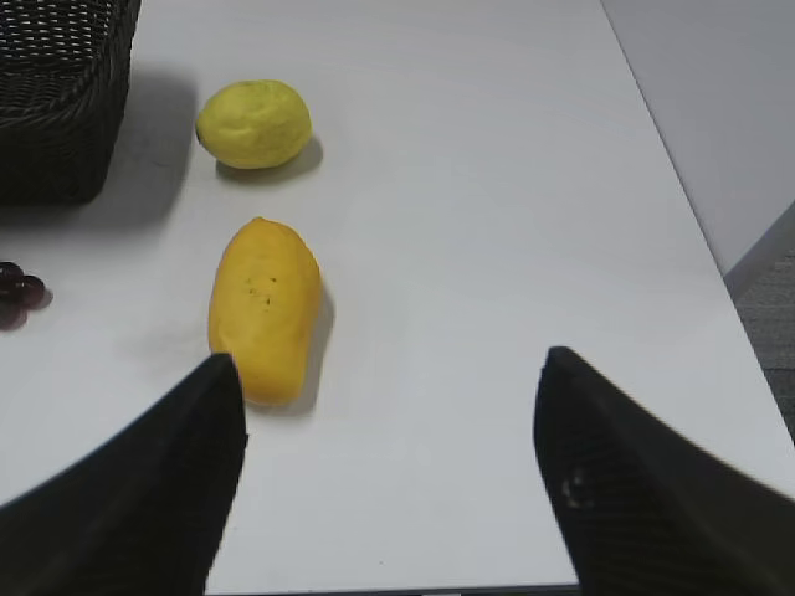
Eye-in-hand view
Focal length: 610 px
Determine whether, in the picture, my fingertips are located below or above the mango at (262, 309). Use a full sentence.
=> In the picture, the fingertips are below the mango at (262, 309).
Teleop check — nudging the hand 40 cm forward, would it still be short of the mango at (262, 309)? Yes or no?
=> No
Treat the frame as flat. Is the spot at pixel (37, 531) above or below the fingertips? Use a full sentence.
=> The spot at pixel (37, 531) appears below the fingertips in the frame.
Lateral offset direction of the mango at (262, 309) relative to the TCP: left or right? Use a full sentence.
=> Horizontally, the mango at (262, 309) is offset from the gripper to the left.
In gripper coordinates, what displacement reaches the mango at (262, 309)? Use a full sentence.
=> Using the gripper's own axes, the move from the fingertips to the mango at (262, 309) is 6.6 cm to the left, 7.7 cm down and 18.8 cm forward.
